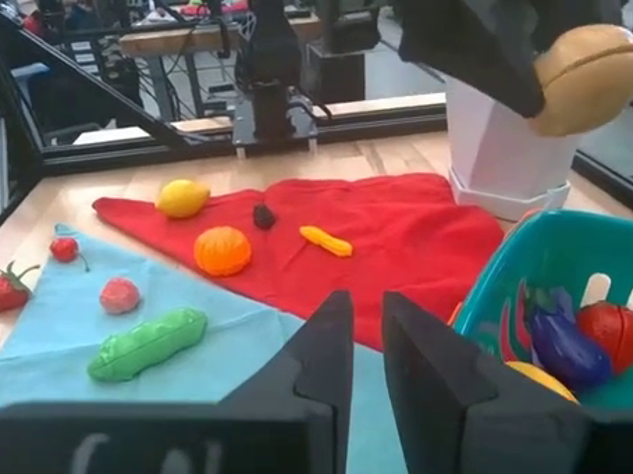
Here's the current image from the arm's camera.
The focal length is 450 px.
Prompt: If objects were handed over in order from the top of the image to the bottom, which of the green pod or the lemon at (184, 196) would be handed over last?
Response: the green pod

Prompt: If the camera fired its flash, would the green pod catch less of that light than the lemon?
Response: no

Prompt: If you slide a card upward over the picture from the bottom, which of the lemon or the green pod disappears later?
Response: the lemon

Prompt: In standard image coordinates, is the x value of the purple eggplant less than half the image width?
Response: no

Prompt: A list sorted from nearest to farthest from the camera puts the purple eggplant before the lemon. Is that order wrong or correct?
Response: correct

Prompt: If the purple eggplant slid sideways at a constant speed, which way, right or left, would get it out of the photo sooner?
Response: right

